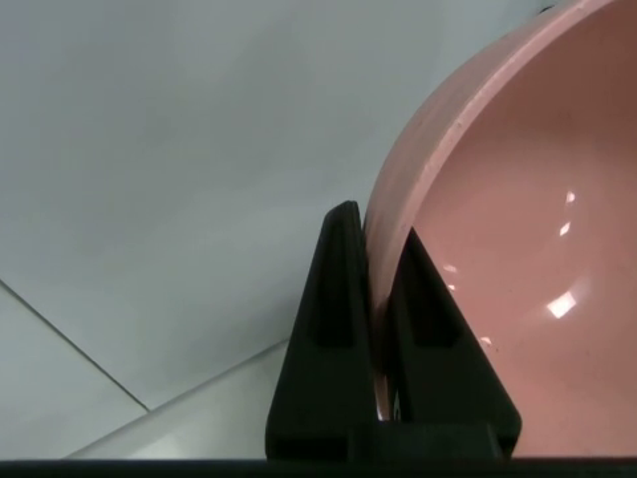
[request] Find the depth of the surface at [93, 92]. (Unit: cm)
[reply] 16.0cm, roughly.
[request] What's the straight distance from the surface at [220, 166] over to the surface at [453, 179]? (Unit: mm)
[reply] 137mm
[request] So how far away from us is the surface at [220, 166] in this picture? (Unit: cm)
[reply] The surface at [220, 166] sits about 23.2cm away.
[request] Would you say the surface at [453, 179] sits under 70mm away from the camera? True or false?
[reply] false
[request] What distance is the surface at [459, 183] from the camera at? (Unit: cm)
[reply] 13.7cm.
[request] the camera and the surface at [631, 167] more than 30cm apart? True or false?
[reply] false
